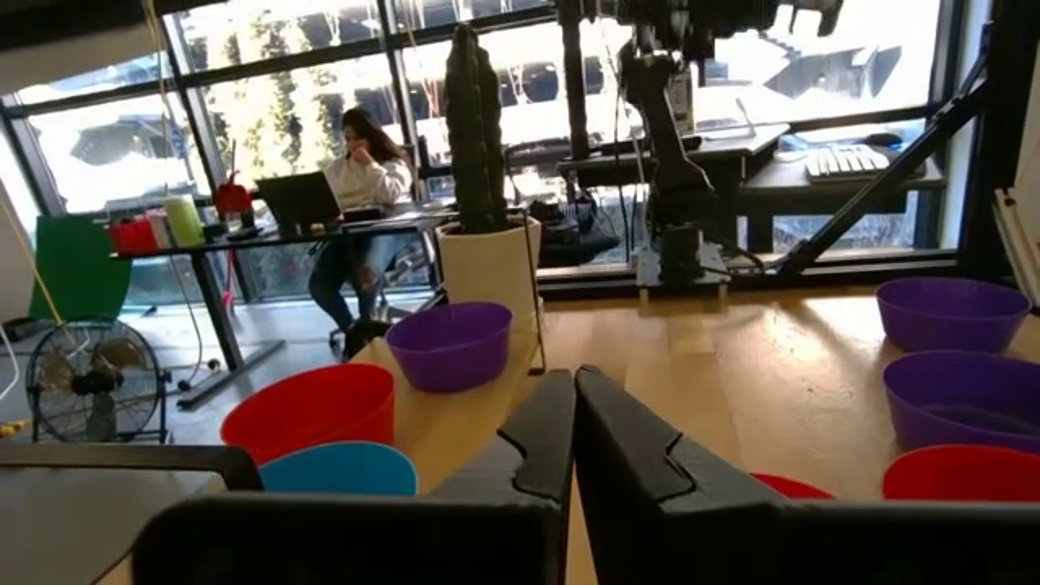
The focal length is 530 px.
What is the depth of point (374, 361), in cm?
57.6
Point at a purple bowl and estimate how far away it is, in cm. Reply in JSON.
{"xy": [936, 303], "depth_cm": 56.1}
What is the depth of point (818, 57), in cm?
278.1
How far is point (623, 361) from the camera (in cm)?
58.3
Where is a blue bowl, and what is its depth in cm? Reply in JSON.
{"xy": [359, 468], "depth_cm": 32.6}
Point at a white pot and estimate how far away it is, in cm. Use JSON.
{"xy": [485, 262], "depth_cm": 63.0}
